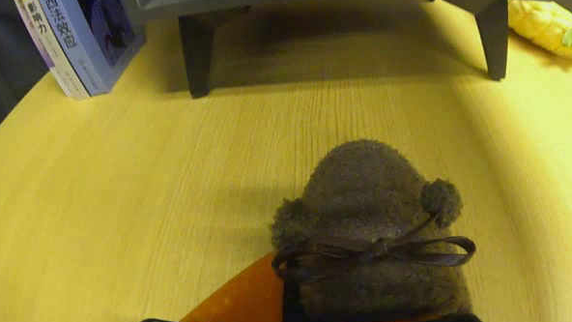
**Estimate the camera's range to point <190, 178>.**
about 26.5 centimeters

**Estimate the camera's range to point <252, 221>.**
about 22.8 centimeters

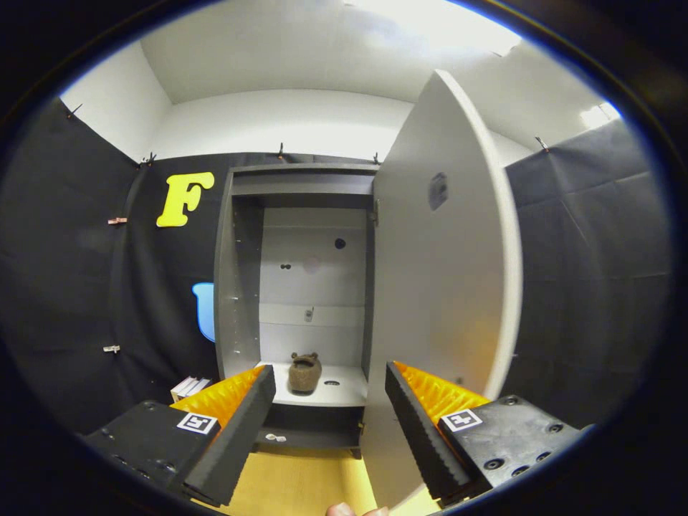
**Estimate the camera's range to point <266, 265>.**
about 72.5 centimeters

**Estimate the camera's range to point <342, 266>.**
about 74.4 centimeters

